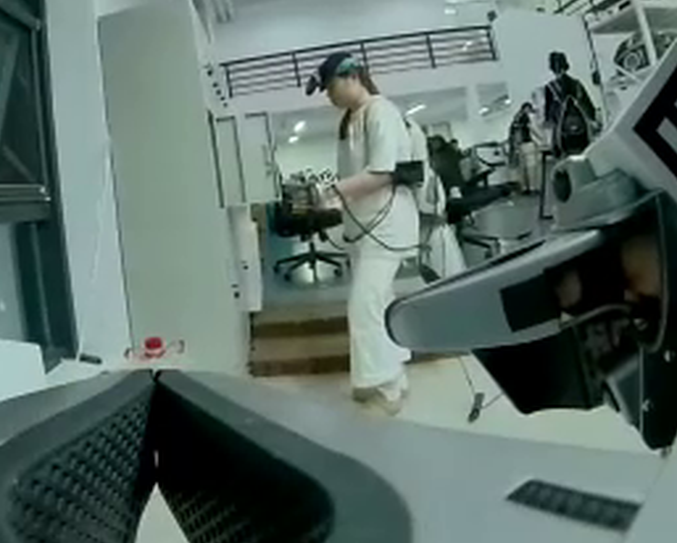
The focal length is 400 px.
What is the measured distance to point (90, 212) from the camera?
1.400 m

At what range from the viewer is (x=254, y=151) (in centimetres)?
177.2

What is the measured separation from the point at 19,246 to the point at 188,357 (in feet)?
2.930

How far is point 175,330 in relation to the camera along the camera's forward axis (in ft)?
5.103

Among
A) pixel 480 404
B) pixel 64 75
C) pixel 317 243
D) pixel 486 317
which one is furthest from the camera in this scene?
pixel 317 243

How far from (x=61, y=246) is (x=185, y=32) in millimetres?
1064

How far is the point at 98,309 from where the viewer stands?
1471mm

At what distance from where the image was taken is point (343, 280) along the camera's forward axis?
342.0 centimetres

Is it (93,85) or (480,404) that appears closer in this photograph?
(93,85)

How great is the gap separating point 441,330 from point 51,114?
5.809ft

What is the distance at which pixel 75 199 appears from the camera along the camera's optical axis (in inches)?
54.30

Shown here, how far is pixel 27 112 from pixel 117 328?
3.394ft

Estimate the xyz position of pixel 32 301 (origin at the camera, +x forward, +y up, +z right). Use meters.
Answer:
(1.403, -0.199, -1.281)

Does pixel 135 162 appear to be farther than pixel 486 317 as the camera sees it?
Yes

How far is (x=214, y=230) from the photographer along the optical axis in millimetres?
1503

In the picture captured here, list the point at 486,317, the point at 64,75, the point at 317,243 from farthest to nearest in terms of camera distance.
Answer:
the point at 317,243, the point at 64,75, the point at 486,317

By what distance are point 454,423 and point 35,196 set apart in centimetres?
200.7

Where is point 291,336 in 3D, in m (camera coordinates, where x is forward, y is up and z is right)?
(2.667, -0.418, -0.290)

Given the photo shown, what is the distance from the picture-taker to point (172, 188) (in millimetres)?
1447

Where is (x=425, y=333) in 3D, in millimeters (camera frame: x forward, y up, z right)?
(201, -28, 40)

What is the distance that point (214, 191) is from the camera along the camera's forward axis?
1.475m

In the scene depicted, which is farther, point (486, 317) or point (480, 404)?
point (480, 404)

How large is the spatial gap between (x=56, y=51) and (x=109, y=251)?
956 millimetres
